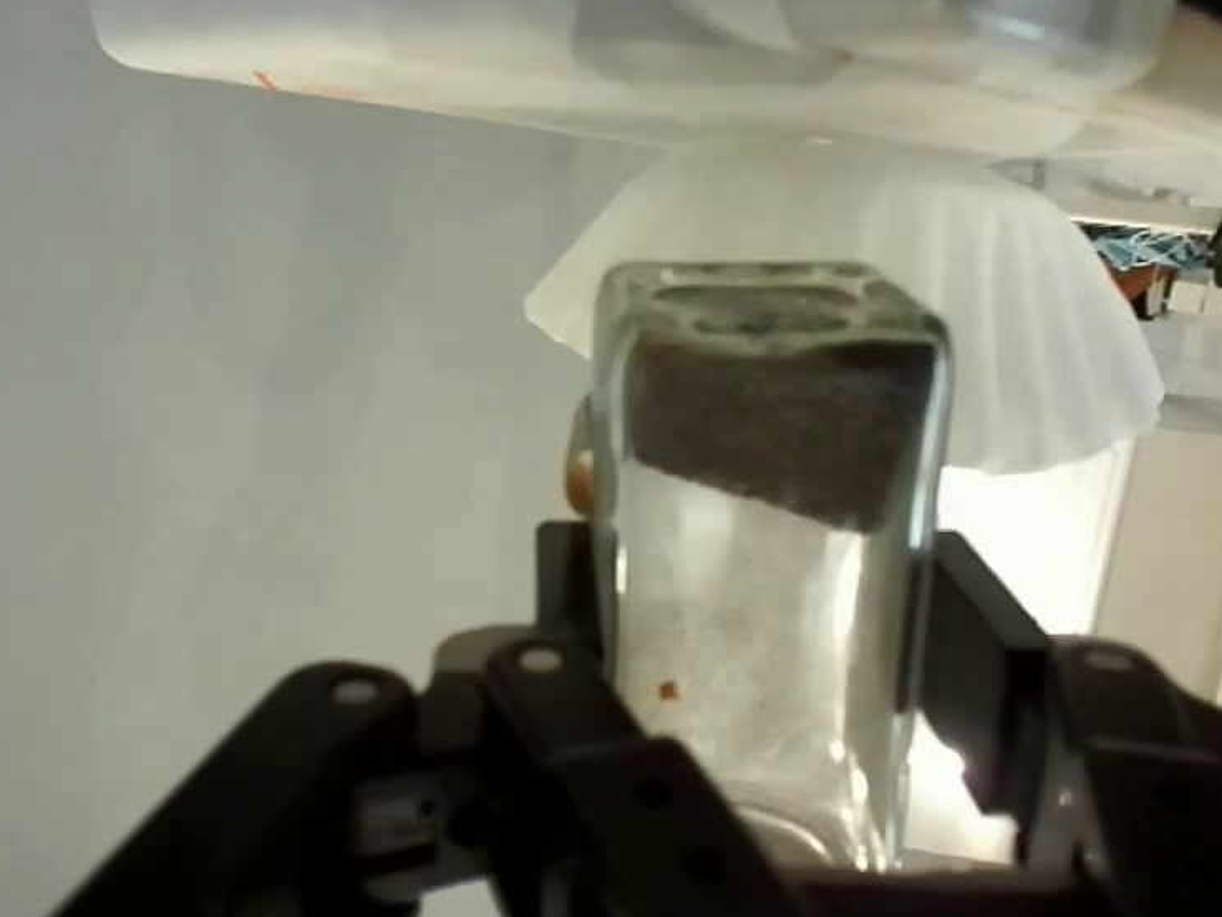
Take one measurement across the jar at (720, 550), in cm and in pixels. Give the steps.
True span ≈ 4.0 cm
Endpoints: (592, 537), (922, 572)
Span in pixels = √((922 - 592)² + (572 - 537)²) = 332 px
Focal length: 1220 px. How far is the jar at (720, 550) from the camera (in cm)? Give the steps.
Distance = focal length · true span / span in pixels = 1220 · 4.0 / 332 = 14.7 cm
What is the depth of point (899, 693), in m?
0.152
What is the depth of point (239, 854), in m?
0.097
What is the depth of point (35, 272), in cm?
190.2
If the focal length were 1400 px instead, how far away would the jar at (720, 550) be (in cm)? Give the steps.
Distance = focal length · true span / span in pixels = 1400 · 4.0 / 332 = 16.9 cm
